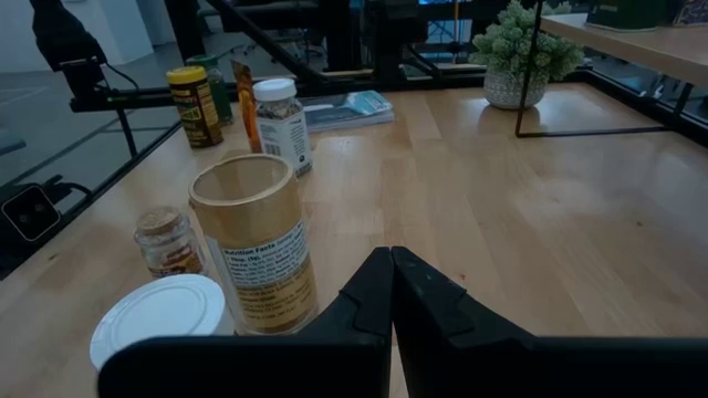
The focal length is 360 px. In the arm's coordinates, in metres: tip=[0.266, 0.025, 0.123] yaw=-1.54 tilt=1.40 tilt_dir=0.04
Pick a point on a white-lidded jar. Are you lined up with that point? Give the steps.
White-lidded jar: at (175, 305)
Going straight down, the gripper lands: below the image
Error right in the image: about -0.078 m
Error up in the image: about 0.007 m
Image right, in the arm's axes = (cos(yaw), sin(yaw)) = (cos(-1.54), sin(-1.54)) = (0.031, -1.000)
Image up, in the arm's axes = (-sin(yaw), cos(yaw)) = (1.000, 0.031)
Move = error right * image right + error up * image up = -0.078 * (0.031, -1.000) + 0.007 * (1.000, 0.031) = (0.005, 0.078) m
New position = tip + move = (0.266, 0.025) + (0.005, 0.078) = (0.271, 0.103) m
Distance to move = sqrt(0.005^2 + 0.078^2) = 0.078 m
Lined up (within 0.02 m)? 0.078 >= 0.02, so no
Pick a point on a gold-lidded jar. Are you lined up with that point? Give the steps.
Gold-lidded jar: at (166, 238)
Going straight down, the gripper lands: below the image
Error right in the image: about -0.156 m
Error up in the image: about 0.130 m
Image right, in the arm's axes = (cos(yaw), sin(yaw)) = (cos(-1.54), sin(-1.54)) = (0.031, -1.000)
Image up, in the arm's axes = (-sin(yaw), cos(yaw)) = (1.000, 0.031)
Move = error right * image right + error up * image up = -0.156 * (0.031, -1.000) + 0.130 * (1.000, 0.031) = (0.125, 0.160) m
New position = tip + move = (0.266, 0.025) + (0.125, 0.160) = (0.391, 0.185) m
Distance to move = sqrt(0.125^2 + 0.160^2) = 0.203 m
Lined up (within 0.02 m)? 0.203 >= 0.02, so no
